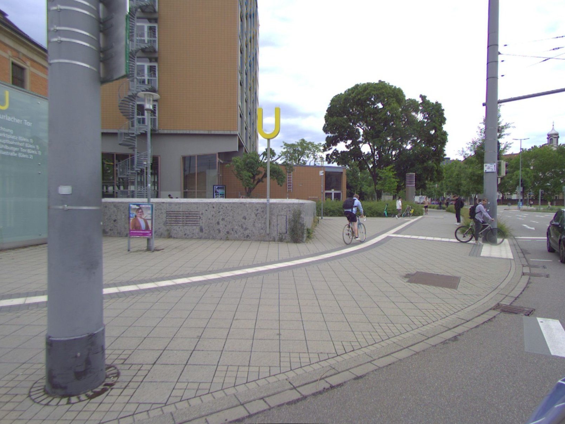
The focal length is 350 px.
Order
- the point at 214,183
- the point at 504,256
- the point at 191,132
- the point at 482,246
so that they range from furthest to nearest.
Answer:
the point at 214,183 > the point at 191,132 > the point at 482,246 > the point at 504,256

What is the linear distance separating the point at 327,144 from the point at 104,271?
59.1 meters

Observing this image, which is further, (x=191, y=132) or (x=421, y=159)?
(x=421, y=159)

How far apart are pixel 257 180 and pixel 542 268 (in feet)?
91.2

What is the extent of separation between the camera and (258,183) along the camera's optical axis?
3810 cm

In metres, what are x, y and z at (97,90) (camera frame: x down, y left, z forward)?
(-0.99, 1.57, 2.99)

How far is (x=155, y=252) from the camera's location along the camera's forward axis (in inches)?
362

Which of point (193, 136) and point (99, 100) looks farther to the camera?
point (193, 136)

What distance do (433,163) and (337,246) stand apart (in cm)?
4203

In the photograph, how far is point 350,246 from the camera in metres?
11.0

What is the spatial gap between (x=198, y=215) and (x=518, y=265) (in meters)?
9.71

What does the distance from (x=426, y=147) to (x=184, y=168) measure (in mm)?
32270

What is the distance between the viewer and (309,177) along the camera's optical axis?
38.8m

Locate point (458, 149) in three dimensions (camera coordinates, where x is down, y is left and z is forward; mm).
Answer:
(-3940, -11513, 22723)

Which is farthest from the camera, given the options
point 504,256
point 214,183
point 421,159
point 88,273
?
point 421,159

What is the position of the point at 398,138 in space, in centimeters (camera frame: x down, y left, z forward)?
(-1202, -1977, 5909)

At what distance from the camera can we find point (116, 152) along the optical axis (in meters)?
34.0

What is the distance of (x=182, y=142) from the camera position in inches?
1340

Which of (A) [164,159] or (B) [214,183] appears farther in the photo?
(B) [214,183]

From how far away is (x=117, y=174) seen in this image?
31166mm

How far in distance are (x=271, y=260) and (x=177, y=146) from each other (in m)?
28.6

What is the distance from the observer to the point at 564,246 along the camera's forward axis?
9.48 meters

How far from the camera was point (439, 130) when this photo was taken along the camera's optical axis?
48076mm
